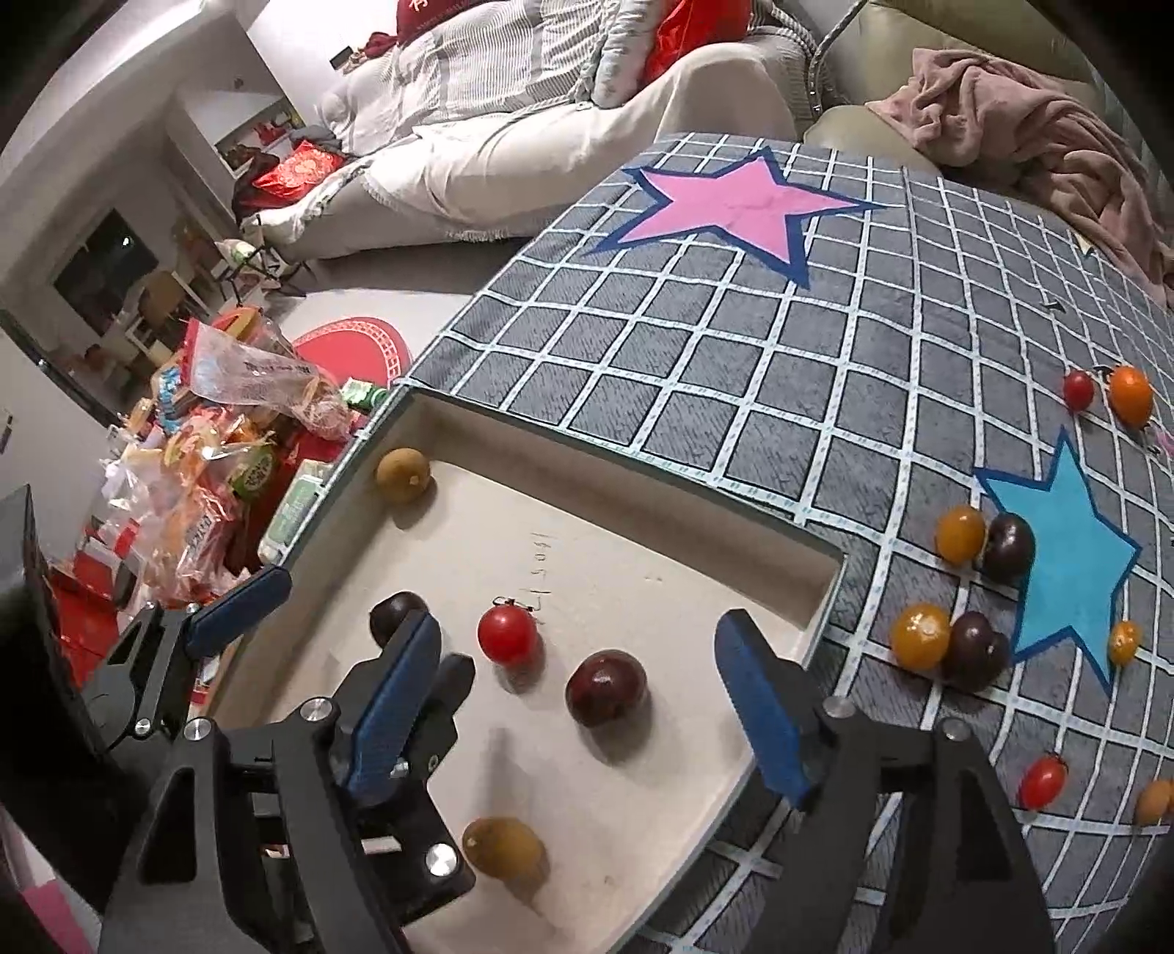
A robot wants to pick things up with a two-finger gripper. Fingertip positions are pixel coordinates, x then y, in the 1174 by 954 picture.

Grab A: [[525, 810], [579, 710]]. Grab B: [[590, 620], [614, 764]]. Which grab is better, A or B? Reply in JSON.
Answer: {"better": "B", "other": "finger_hits_object"}

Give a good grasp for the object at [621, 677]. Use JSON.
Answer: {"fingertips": [[585, 755], [634, 625]]}

